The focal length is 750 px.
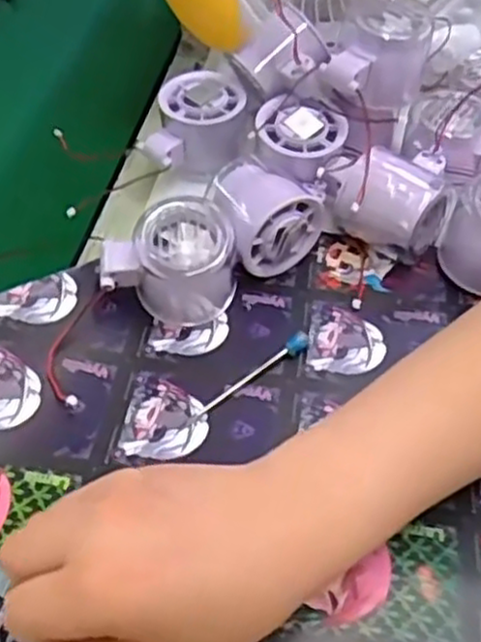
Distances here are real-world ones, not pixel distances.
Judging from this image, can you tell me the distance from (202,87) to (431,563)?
12.83 inches

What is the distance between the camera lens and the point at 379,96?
0.495m

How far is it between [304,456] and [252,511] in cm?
3.3

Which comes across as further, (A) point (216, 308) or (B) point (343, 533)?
(A) point (216, 308)

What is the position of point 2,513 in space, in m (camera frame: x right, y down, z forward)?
(-0.116, 0.093, 0.371)

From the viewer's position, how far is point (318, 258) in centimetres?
47.8

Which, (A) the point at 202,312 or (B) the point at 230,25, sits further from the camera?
(B) the point at 230,25

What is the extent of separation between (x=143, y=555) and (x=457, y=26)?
1.493 ft

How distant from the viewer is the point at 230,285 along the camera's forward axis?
0.454m

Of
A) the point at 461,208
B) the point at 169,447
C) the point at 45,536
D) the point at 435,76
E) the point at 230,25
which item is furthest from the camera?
the point at 435,76

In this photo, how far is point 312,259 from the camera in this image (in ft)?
1.552

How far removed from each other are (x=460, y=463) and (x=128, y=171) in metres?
0.322

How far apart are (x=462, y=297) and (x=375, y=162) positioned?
9.8cm

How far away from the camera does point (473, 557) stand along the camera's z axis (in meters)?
0.355

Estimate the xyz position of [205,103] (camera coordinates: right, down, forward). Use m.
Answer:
(-0.023, -0.145, 0.488)

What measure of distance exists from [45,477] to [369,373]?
182 millimetres

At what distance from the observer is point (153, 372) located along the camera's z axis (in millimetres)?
422

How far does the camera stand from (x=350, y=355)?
1.410 ft

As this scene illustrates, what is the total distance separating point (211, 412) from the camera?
40.6 centimetres

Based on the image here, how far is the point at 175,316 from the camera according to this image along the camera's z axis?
0.442m

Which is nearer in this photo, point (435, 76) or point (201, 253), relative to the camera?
point (201, 253)

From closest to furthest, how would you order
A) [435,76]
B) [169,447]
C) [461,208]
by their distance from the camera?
[169,447]
[461,208]
[435,76]

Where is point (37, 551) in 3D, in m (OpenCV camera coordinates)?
(-0.078, 0.088, 0.295)
